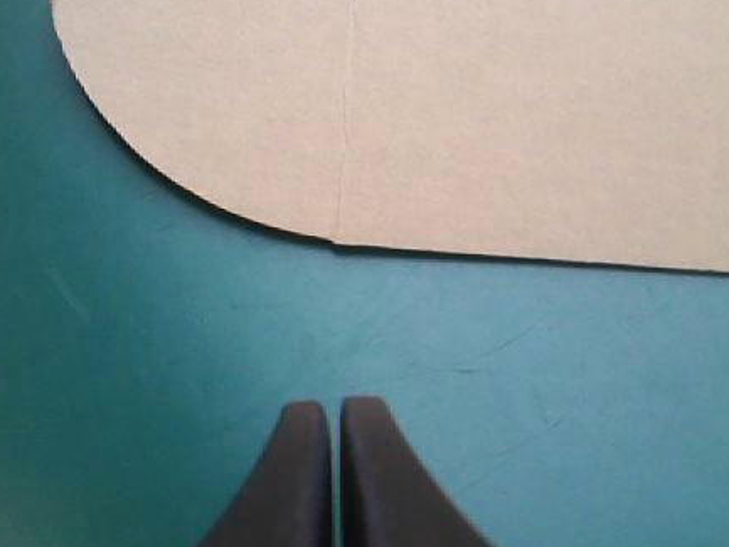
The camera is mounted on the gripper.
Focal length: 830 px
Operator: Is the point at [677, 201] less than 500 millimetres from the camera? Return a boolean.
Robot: true
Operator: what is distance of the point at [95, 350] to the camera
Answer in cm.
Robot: About 22.4 centimetres from the camera.
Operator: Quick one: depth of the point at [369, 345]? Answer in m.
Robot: Around 0.228 metres.
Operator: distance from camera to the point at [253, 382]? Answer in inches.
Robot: 8.8 inches, roughly.
